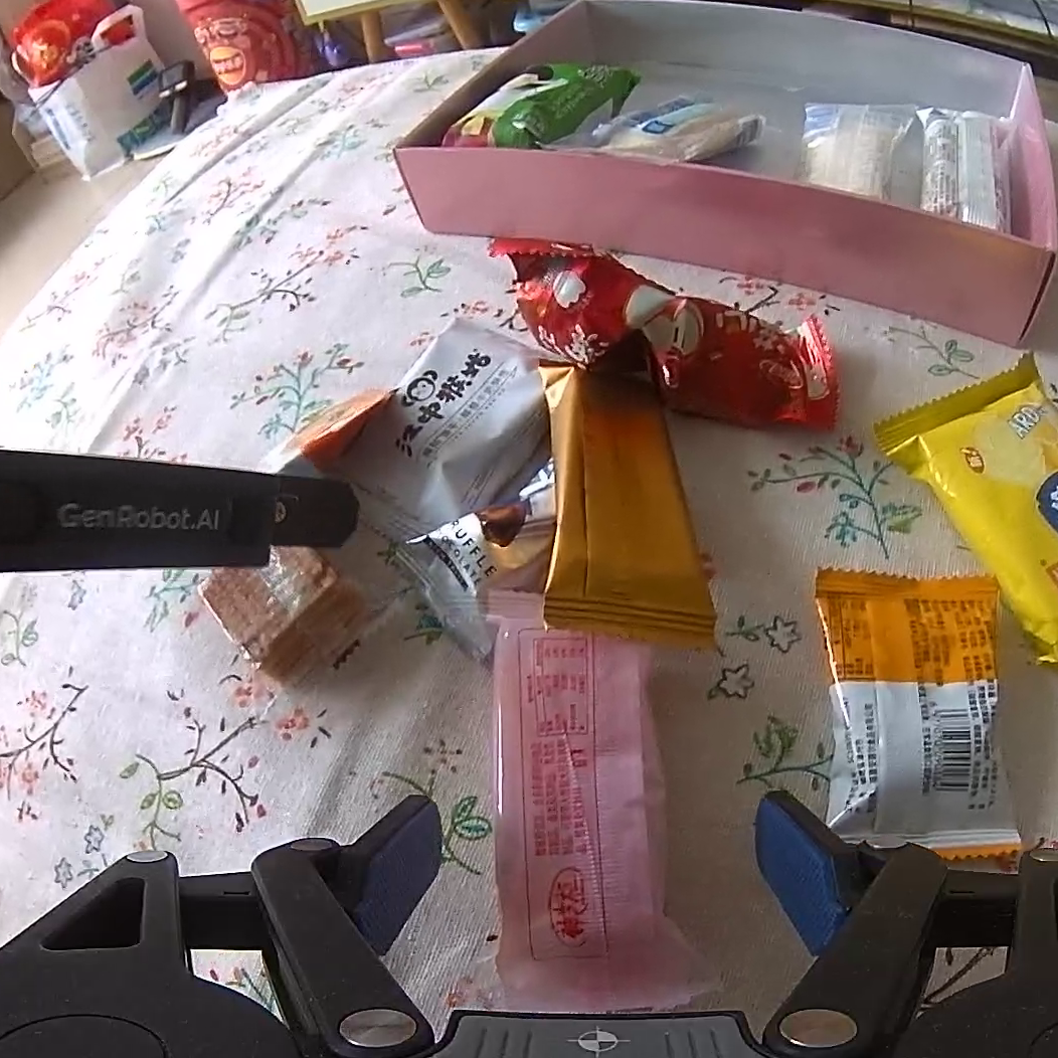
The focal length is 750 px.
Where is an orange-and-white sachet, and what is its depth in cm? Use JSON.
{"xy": [915, 699], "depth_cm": 16.6}
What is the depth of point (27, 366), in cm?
31.6
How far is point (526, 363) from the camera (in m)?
0.224
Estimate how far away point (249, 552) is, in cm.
14.4
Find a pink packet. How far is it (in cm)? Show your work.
Pixel: (579, 787)
Edge pixels: (497, 812), (664, 807)
Size in the image = sqrt((664 - 497)**2 + (812 - 807)**2) = 167 px
Actual size ~ 3.1 cm
Distance = focal length * actual size / size in the image = 750 * 3.1 / 167 = 13.9 cm
